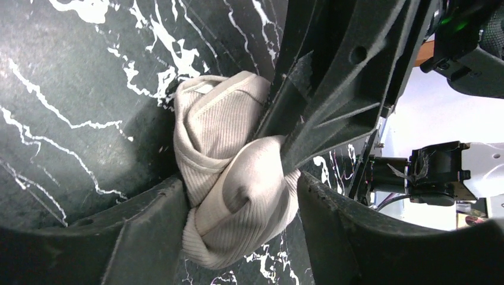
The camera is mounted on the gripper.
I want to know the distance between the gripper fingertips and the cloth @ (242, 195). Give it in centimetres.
3.2 centimetres.
